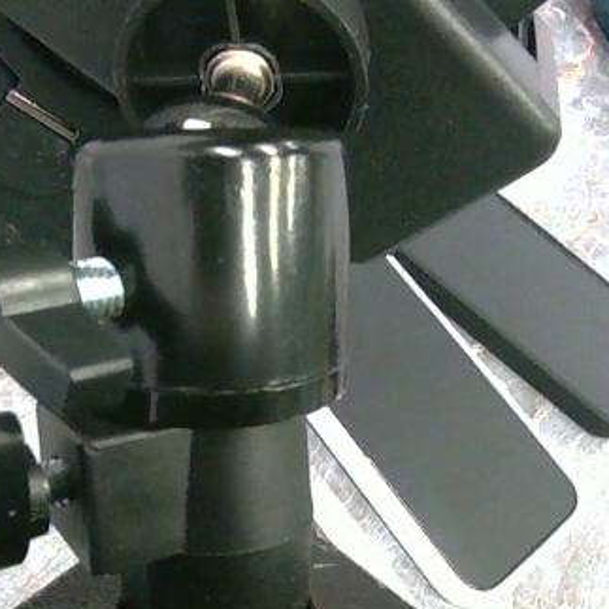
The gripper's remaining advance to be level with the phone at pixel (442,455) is 7.2 cm.
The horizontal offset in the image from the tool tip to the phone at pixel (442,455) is 7.6 cm to the right.
